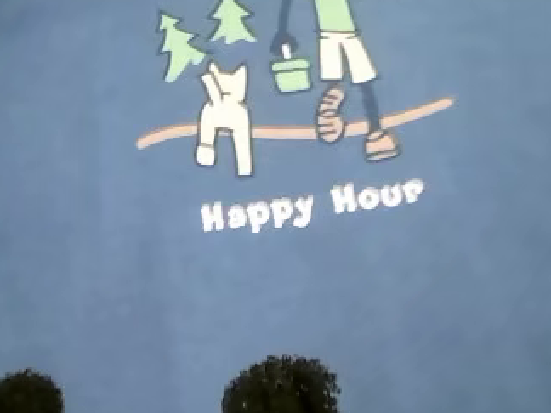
Input: the depth at pixel (266, 286) (inches)? Answer in JSON.
Output: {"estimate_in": 8.2}
Input: What's the straight distance from pixel (191, 118) over to pixel (346, 87) (inches)? Answer in JSON.
Output: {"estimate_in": 2.5}
Input: camera to pixel (63, 75) distance pls
Answer in inches. Answer in JSON.
Output: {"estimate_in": 8.9}
Input: What's the z-distance of pixel (346, 87) from the camera (inches)? Answer in JSON.
Output: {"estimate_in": 9.2}
Input: Out of pixel (43, 211) and pixel (312, 17), which is closer in? Answer in JSON.
Output: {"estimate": "pixel (43, 211)"}
